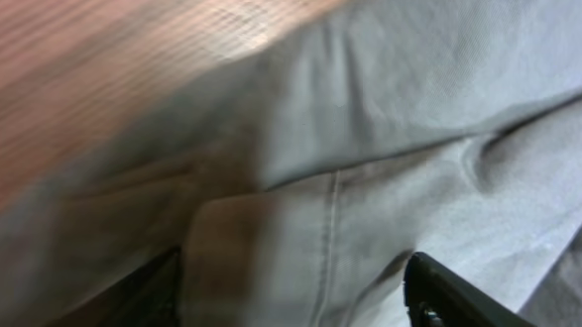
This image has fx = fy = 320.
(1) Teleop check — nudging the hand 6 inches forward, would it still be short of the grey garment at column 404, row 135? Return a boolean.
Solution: False
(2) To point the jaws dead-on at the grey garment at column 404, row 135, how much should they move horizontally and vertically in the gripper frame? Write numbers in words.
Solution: Right: two inches, then up: zero inches
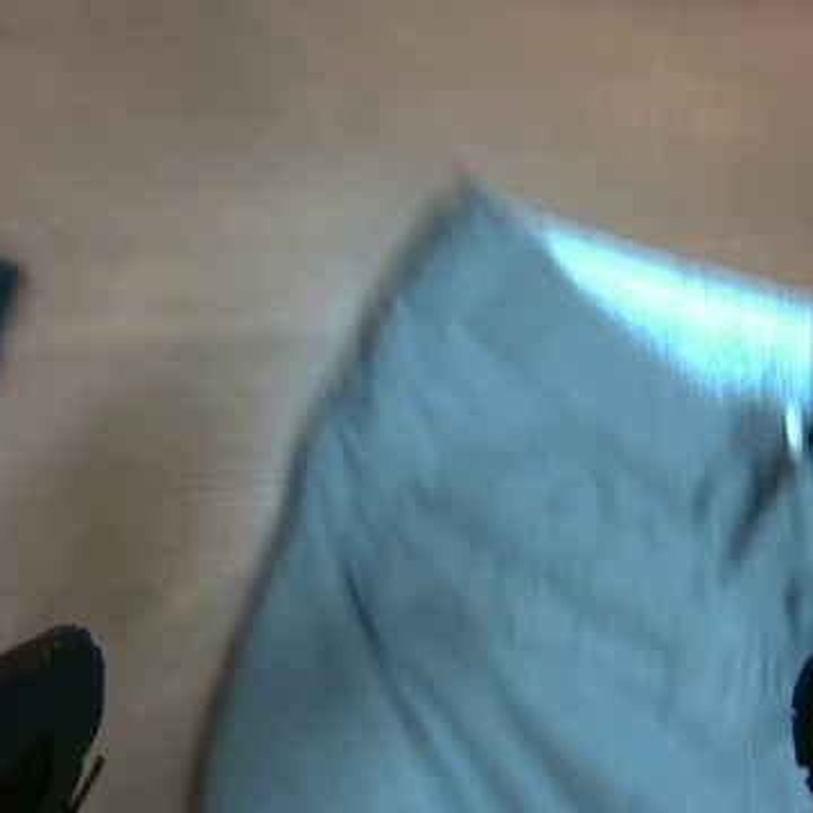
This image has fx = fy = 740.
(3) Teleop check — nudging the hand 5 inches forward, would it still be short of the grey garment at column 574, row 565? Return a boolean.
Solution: True
